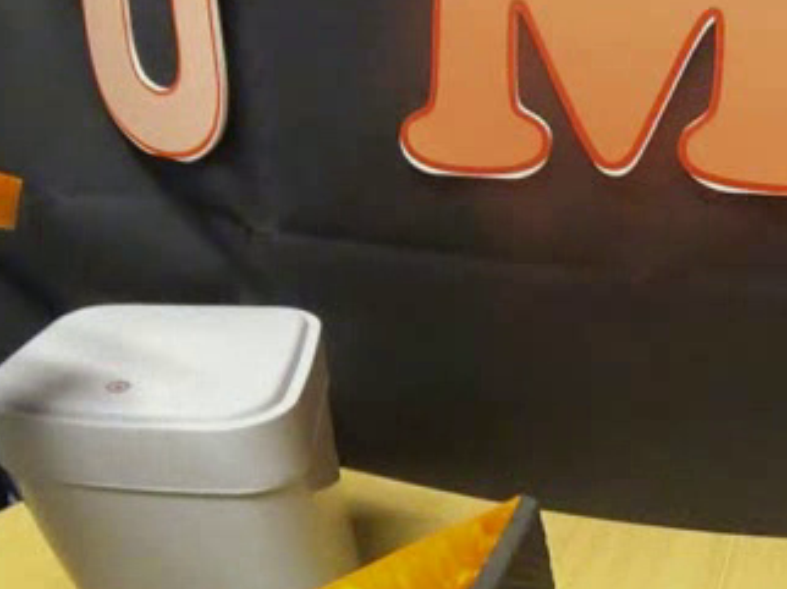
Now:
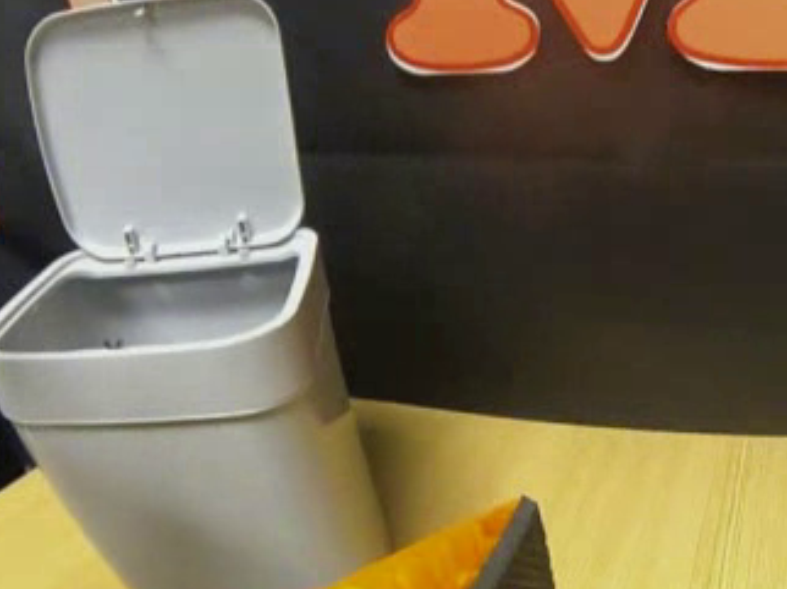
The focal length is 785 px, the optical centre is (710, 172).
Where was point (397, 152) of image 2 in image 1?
[407, 246]
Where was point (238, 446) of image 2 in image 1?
[228, 515]
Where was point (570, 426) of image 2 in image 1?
[558, 517]
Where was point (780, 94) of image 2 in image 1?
[786, 217]
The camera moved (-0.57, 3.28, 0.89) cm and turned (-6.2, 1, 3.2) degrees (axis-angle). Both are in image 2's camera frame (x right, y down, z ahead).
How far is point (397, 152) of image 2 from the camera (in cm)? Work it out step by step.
In image 1: (407, 246)
Lens distortion: too large to triangulate
Depth by eye ≈ 58.2 cm
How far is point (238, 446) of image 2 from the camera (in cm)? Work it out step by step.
In image 1: (228, 515)
Lens distortion: too large to triangulate
Depth by eye ≈ 33.5 cm
